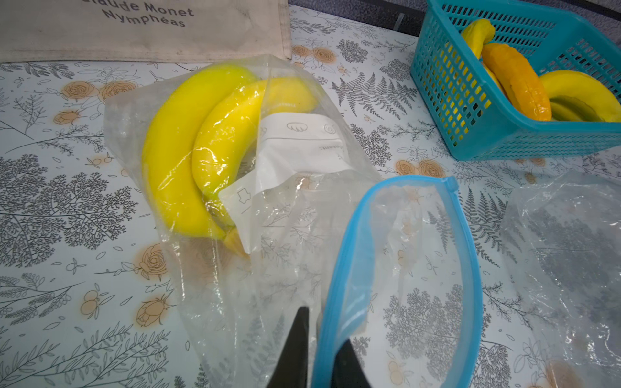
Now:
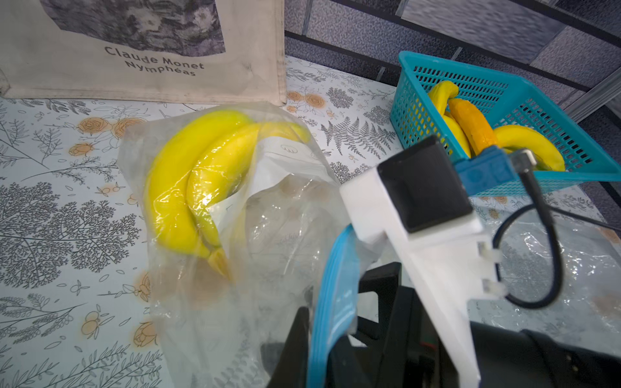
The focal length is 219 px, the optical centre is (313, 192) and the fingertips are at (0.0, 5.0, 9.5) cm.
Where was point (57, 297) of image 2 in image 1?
[53, 276]
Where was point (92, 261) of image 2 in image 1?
[87, 238]
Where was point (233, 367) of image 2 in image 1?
[244, 346]
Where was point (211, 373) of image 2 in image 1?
[221, 353]
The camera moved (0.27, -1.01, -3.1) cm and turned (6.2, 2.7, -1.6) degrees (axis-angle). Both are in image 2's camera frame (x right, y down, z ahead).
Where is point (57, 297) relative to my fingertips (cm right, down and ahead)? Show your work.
Same point in image 1: (53, 276)
Lens distortion: small
Corrected for the turn = (53, 276) rotated by (-6.2, -2.7, 1.6) degrees = (9, 302)
Parallax in x = 9 - 57 = -48 px
Pixels from centre = 9 - 313 = -304 px
Depth = (focal length × move right - pixels from centre × move ahead) / parallax = (219 × 0.27 - (-304) × (-3.1)) / (-48) = (59.13 - 942.4) / (-48) = -883.27 / (-48) = 18.4 cm
Right of the camera ≈ -21.6 cm
Down from the camera ≈ 8.3 cm
Offset = (right, down, depth) - fingertips = (-21.6, 8.3, 18.4) - (0.0, 5.0, 9.5) = (-21.6, 3.3, 8.9) cm
Would the fingertips close on that exact spot? no
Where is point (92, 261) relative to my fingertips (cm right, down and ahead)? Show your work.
Same point in image 1: (87, 238)
Lens distortion: small
Corrected for the turn = (87, 238) rotated by (-6.2, -2.7, 1.6) degrees = (56, 260)
Parallax in x = 56 - 92 = -36 px
Pixels from centre = 56 - 313 = -257 px
Depth = (focal length × move right - pixels from centre × move ahead) / parallax = (219 × 0.27 - (-257) × (-3.1)) / (-36) = (59.13 - 796.7) / (-36) = -737.57 / (-36) = 20.5 cm
Right of the camera ≈ -20.8 cm
Down from the camera ≈ 6.1 cm
Offset = (right, down, depth) - fingertips = (-20.8, 6.1, 20.5) - (0.0, 5.0, 9.5) = (-20.8, 1.1, 11.0) cm
Would the fingertips close on that exact spot? no
